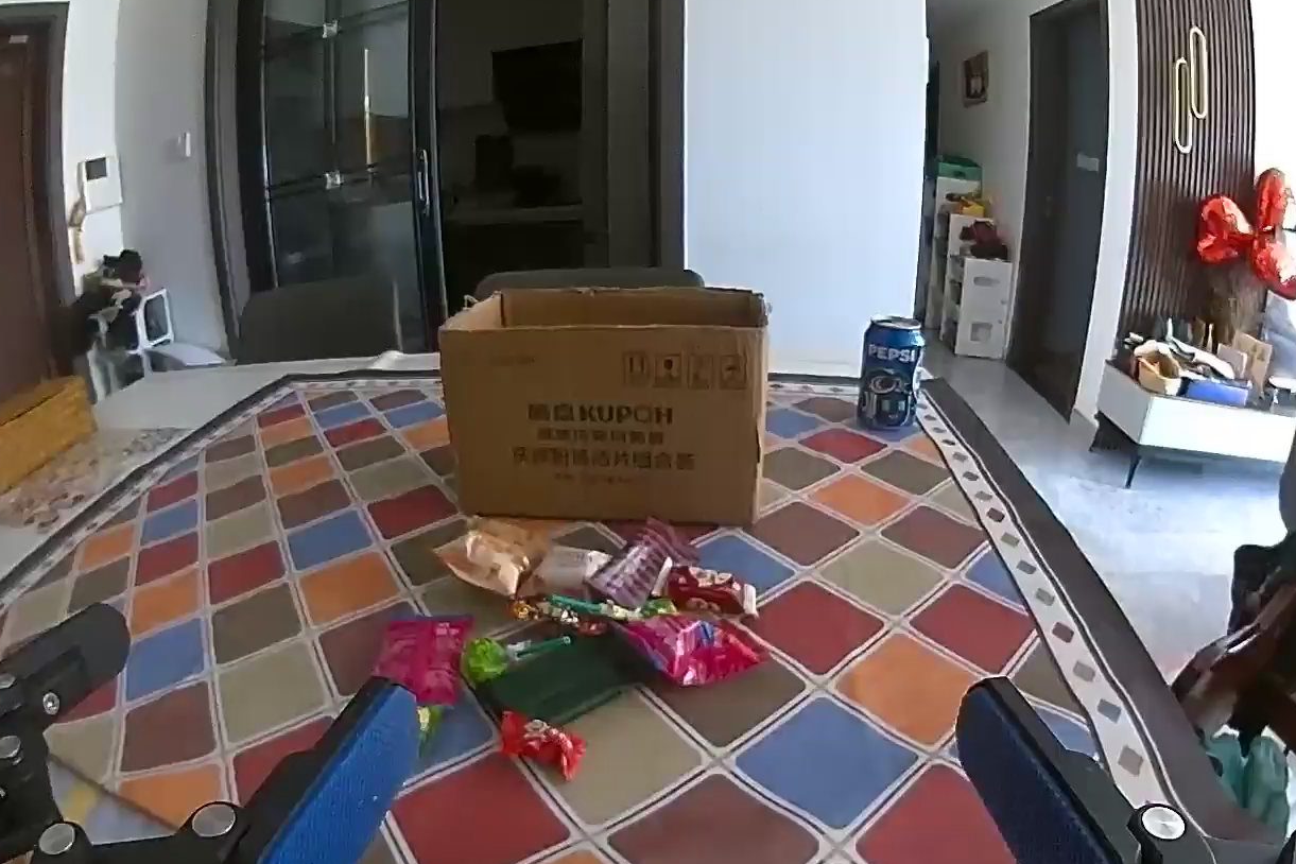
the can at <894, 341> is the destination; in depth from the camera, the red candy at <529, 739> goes farther
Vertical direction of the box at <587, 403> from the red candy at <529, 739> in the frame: up
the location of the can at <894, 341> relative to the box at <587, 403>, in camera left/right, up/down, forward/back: 271 mm to the right, 86 mm up and 168 mm forward
